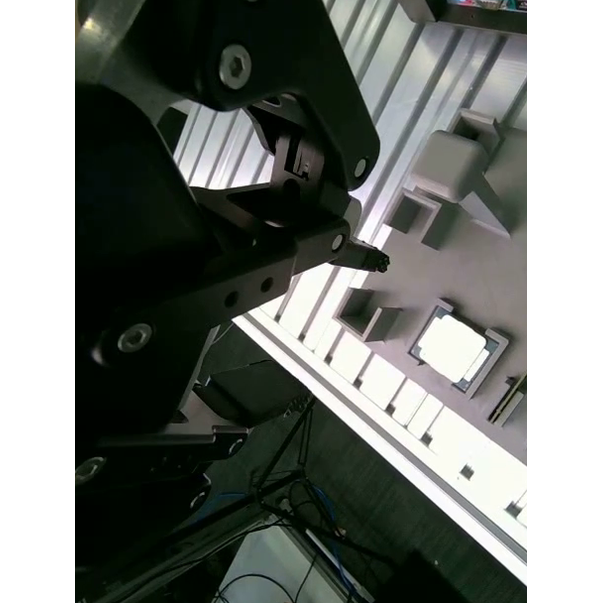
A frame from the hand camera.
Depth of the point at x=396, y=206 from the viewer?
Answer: Approx. 32.0 cm
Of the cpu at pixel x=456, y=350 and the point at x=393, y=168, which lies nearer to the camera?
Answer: The cpu at pixel x=456, y=350
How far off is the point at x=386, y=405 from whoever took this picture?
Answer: Approx. 36.7 cm
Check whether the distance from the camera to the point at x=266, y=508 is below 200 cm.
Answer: Yes
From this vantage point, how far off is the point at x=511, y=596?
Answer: Approx. 102.3 cm
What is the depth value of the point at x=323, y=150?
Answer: Approx. 9.6 cm
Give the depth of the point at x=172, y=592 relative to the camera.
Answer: Approx. 174.6 cm
